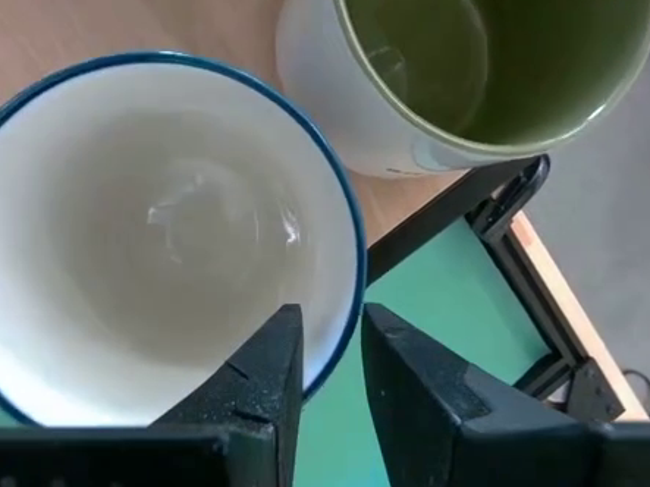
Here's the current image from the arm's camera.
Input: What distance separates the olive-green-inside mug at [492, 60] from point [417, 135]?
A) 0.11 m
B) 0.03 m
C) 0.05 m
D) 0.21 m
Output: A)
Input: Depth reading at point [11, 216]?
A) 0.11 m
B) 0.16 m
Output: A)
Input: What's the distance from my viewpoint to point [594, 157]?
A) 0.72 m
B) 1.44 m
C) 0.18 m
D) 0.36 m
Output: B)
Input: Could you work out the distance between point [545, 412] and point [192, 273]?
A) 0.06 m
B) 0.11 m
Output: B)
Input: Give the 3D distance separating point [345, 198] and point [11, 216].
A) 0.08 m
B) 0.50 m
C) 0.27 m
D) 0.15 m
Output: A)
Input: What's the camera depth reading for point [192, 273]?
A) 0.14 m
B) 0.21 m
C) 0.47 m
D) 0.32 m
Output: A)
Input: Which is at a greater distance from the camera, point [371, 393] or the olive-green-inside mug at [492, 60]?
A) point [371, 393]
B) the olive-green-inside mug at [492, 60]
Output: B)
